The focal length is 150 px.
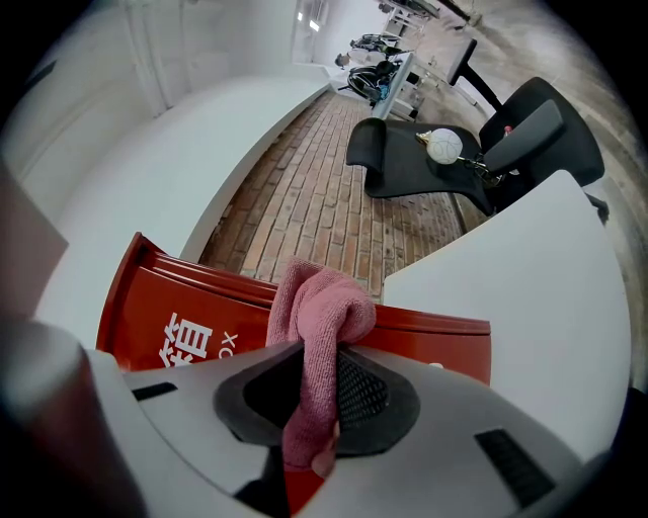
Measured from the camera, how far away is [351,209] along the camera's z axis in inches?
26.45

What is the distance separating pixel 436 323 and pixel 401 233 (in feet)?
2.069

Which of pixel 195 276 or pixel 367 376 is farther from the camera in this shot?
pixel 195 276

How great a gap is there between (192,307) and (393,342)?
0.596ft

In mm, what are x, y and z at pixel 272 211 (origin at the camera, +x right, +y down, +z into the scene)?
(-202, -209, 592)

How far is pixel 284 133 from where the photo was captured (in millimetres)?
841

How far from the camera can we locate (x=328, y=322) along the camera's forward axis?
0.319 ft

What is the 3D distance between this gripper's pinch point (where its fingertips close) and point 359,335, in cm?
3.6

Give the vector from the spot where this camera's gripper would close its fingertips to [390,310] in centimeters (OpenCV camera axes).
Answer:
(7.4, -0.7, 3.4)

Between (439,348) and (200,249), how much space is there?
62.4 centimetres

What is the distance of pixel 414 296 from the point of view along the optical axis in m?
0.388

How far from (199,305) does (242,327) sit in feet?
0.139

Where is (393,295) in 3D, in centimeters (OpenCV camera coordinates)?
(24.2, 11.2, 48.8)

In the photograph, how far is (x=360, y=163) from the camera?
1.882ft

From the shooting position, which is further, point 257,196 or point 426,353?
point 257,196

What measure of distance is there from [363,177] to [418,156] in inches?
12.47

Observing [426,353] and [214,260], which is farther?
[214,260]

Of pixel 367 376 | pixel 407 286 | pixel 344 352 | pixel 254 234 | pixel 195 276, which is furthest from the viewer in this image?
pixel 254 234

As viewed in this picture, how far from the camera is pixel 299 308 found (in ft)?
0.369

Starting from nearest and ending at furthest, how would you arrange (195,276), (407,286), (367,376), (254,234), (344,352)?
(367,376) < (344,352) < (195,276) < (407,286) < (254,234)

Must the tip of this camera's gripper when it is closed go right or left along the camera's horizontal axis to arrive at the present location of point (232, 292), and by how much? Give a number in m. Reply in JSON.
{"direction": "left", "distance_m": 0.069}

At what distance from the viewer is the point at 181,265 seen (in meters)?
0.116

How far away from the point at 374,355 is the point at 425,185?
26.77 inches

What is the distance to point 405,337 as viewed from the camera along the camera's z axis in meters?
0.132

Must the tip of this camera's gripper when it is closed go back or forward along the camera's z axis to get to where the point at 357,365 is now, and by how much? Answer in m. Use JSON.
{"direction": "back", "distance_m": 0.033}

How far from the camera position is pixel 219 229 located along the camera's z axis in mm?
519

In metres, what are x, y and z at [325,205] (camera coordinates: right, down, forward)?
(0.014, -0.254, 0.652)
